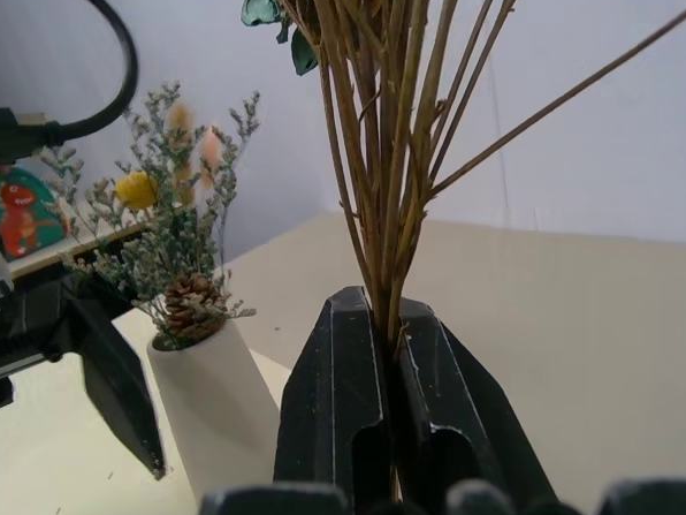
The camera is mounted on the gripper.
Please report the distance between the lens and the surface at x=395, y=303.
7.8 centimetres
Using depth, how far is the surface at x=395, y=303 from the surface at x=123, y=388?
11.2 centimetres
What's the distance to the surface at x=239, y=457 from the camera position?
29.3 centimetres
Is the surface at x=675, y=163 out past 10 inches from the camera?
yes
